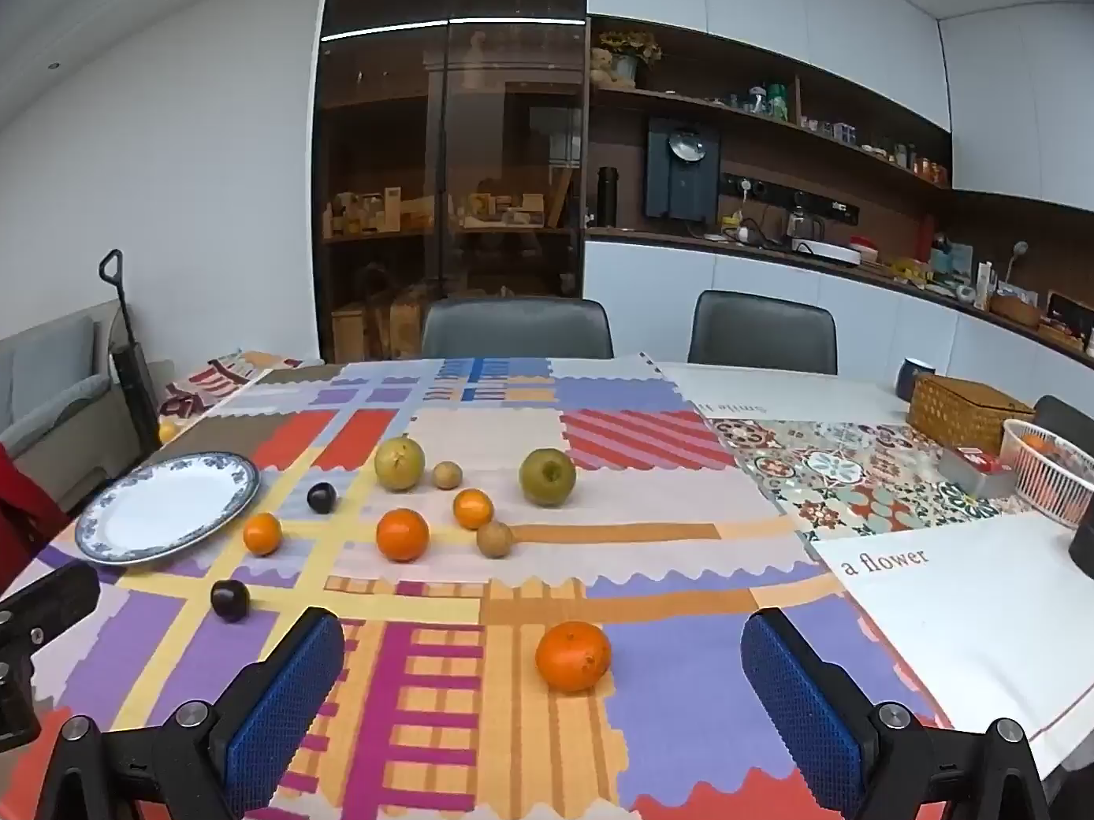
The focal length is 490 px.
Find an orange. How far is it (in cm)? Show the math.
Position in the image: (573, 655)
Edges: (534, 664), (611, 651)
Size in the image = sqrt((611 - 534)^2 + (664 - 651)^2) = 78 px
Actual size ≈ 4.1 cm
Depth = focal length * actual size / size in the image = 490 * 4.1 / 78 = 25.8 cm
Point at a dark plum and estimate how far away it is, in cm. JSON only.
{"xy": [230, 600], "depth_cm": 26.5}
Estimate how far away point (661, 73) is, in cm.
128.0
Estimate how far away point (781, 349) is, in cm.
100.0
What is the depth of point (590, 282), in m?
1.282
